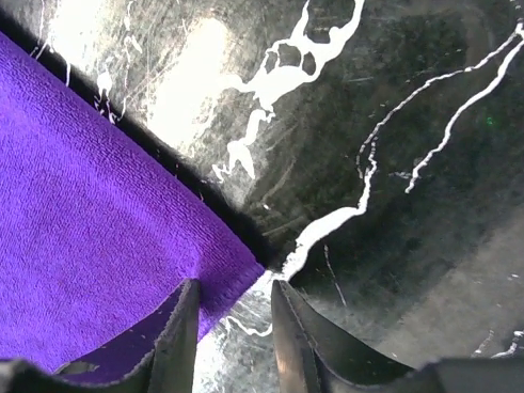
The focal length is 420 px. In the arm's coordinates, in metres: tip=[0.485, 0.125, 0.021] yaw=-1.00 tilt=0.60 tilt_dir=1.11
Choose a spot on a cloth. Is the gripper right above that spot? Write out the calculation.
Cloth: at (44, 234)
Spot straight below the gripper: (238, 281)
Offset right in the image ≈ -0.093 m
Offset up in the image ≈ 0.005 m
Image right, in the arm's axes = (cos(yaw), sin(yaw)) = (cos(-1.00), sin(-1.00)) = (0.540, -0.841)
Image up, in the arm's axes = (-sin(yaw), cos(yaw)) = (0.841, 0.540)
Move = offset right × image right + offset up × image up = -0.093 × (0.540, -0.841) + 0.005 × (0.841, 0.540) = (-0.046, 0.081) m
Target = tip + move = (0.485, 0.125) + (-0.046, 0.081) = (0.439, 0.206) m
Distance to move = √((-0.046)² + 0.081²) = 0.093 m
Lined up (within 0.02 m)? 0.093 ≥ 0.02, so no
